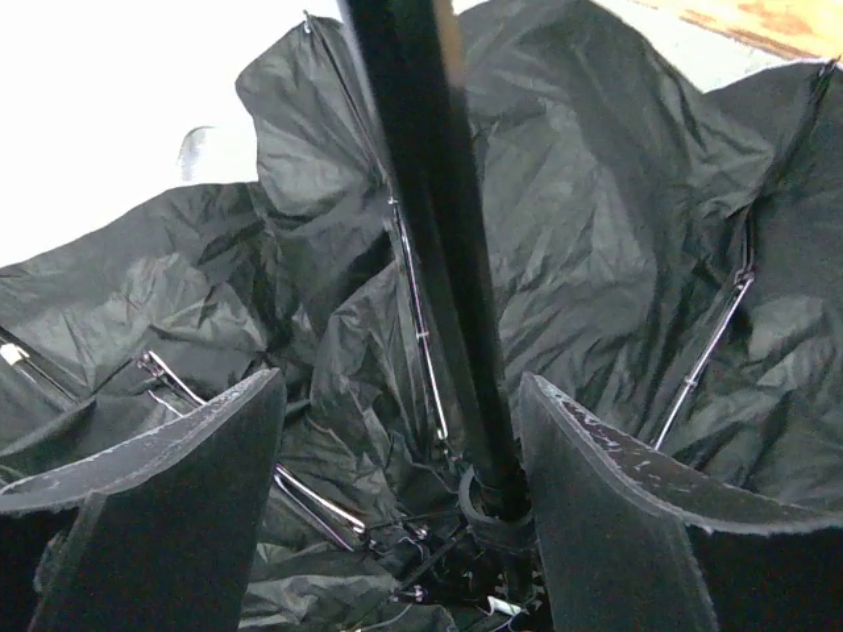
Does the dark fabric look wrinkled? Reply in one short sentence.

Yes, the fabric is covered in creases and folds.

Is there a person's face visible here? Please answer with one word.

No

How far from the tips of my gripper is the shaft at pixel (434, 198)? A rough figure will do. Reply in plain English.

The gap from the gripper tips to the shaft at pixel (434, 198) is around 3 inches.

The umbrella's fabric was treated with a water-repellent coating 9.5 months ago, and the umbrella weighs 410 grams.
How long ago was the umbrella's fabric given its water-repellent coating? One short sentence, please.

The fabric was coated 9.5 months ago.

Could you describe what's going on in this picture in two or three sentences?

A crumpled black umbrella lies spread open, seen from its underside, with several metal ribs and a dark pole running through the middle. Two dark gripper fingers with worn, pale edges reach in from the bottom of the view. The background is mostly bright white, with a patch of wood-like orange-brown at the top right.

